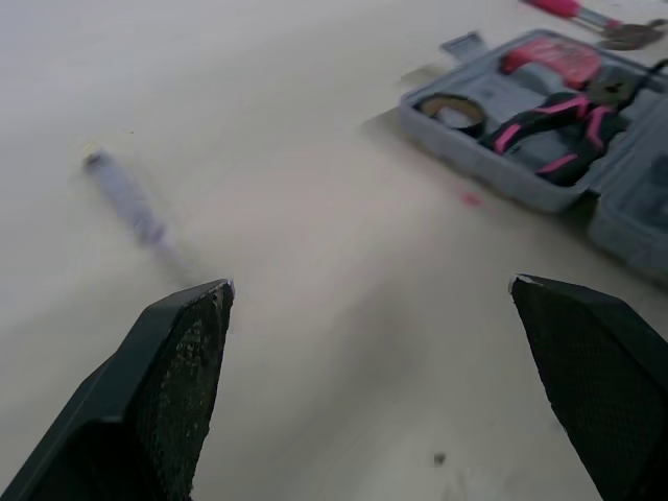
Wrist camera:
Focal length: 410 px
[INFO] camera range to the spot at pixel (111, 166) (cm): 21.6
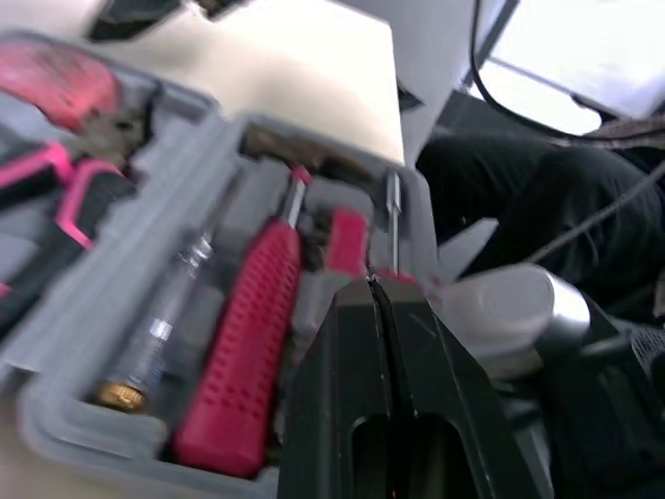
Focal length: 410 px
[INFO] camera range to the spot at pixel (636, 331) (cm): 27.0
